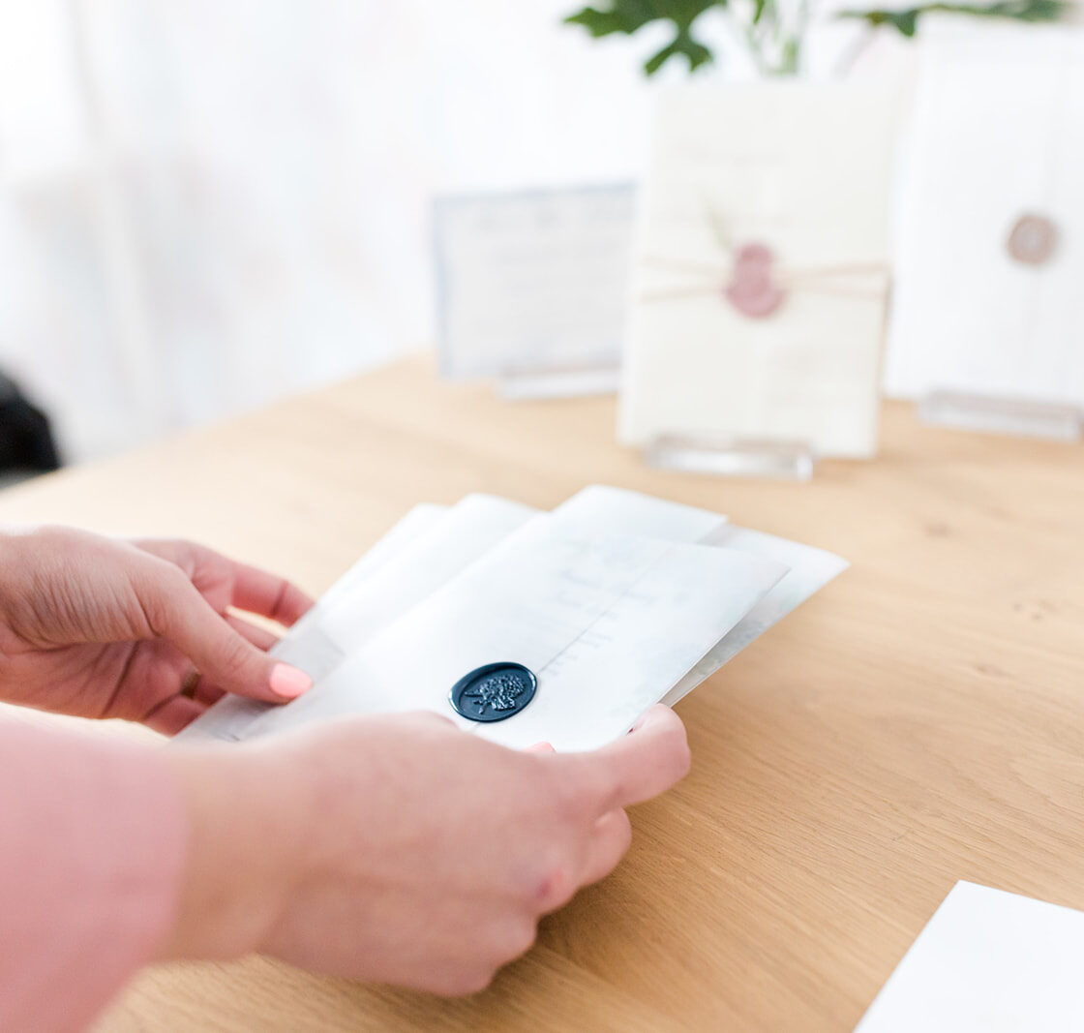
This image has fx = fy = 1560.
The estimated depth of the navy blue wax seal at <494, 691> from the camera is 49.6 cm.
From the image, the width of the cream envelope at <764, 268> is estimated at 11.3 cm.
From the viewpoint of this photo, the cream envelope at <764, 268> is 69.2 cm away.
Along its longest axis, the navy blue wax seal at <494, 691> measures 2.9 cm.
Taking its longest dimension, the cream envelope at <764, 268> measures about 15.8 cm.
